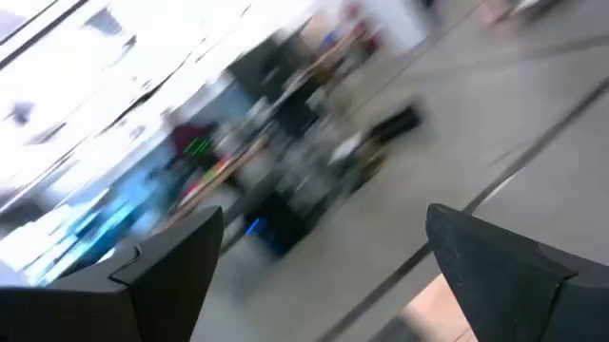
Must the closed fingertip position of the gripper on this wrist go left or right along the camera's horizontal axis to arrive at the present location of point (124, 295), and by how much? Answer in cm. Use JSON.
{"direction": "left", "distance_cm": 4.3}

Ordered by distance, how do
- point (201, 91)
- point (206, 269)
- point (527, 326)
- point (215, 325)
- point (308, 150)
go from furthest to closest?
point (201, 91)
point (308, 150)
point (215, 325)
point (206, 269)
point (527, 326)

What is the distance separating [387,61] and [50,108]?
3.46 m

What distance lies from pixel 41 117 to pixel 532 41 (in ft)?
13.73

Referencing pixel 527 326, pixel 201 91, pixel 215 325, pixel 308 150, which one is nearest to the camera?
pixel 527 326

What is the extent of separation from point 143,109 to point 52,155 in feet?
3.12

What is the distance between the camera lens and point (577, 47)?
1781 millimetres

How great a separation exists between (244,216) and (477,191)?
5.009ft

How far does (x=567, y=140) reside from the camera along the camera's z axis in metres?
1.35

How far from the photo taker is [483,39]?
255.9cm

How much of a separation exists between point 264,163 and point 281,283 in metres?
1.13

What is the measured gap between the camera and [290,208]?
7.620 feet

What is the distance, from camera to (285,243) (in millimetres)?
2284

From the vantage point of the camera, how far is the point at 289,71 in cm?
272.1

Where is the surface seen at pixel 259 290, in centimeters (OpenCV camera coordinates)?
(-28.6, 80.6, 206.4)

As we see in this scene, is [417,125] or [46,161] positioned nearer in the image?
[417,125]

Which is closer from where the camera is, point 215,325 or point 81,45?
point 215,325

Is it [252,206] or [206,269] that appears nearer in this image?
[206,269]

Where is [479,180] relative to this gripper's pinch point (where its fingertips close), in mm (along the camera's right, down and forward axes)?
(861, 39, 1411)

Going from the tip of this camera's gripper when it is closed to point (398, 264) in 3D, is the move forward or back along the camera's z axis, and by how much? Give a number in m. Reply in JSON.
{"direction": "forward", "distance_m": 1.358}

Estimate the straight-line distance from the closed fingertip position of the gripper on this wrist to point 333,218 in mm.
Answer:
2045

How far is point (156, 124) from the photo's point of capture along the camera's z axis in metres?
3.15

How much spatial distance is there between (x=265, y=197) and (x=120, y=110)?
190.5cm

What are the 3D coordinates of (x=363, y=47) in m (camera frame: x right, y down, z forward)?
(0.663, -1.337, 3.378)

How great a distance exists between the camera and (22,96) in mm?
2908

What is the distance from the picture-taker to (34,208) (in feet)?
9.76

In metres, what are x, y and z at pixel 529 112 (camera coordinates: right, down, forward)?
(1.211, -0.303, 1.636)
